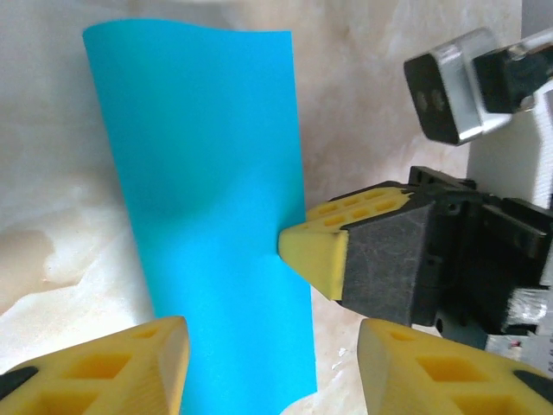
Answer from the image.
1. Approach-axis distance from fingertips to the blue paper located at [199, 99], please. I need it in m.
0.071 meters
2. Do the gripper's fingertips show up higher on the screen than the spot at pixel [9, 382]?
yes
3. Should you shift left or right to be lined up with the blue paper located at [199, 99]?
left
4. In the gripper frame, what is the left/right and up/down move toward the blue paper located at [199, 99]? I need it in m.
left: 0.030 meters, up: 0.052 meters
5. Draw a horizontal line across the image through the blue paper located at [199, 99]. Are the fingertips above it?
no
